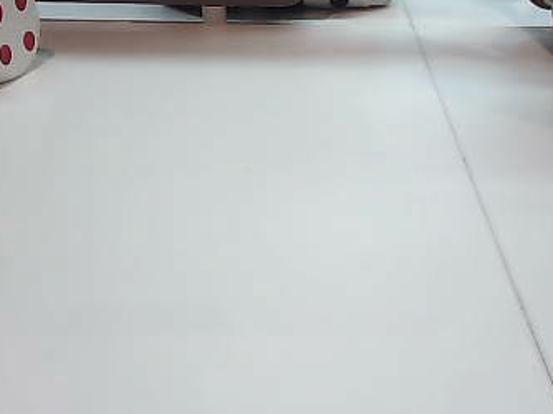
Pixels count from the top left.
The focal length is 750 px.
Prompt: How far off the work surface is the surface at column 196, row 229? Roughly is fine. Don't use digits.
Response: zero millimetres

